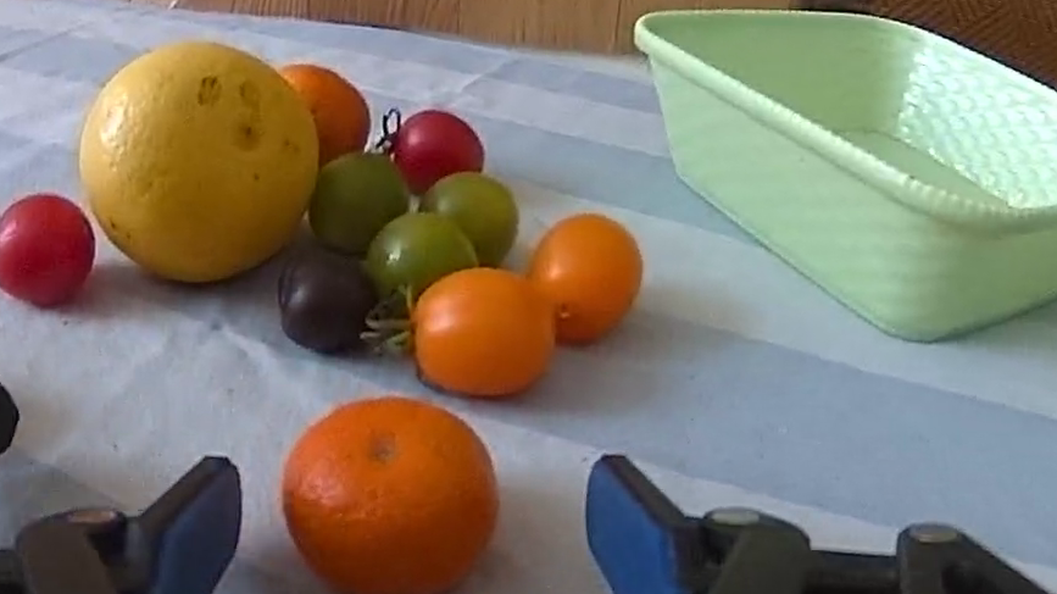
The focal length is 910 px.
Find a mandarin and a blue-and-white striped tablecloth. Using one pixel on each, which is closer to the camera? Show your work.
Mandarin: at (389, 499), depth ≈ 14.3 cm
Blue-and-white striped tablecloth: at (979, 453), depth ≈ 19.1 cm
Compare the depths: 14.3 < 19.1
Answer: mandarin
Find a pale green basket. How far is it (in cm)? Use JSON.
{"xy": [905, 207], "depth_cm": 20.9}
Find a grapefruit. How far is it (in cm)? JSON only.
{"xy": [196, 162], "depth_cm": 21.3}
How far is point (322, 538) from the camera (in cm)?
14.5
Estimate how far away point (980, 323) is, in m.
0.238
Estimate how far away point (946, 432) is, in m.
0.199
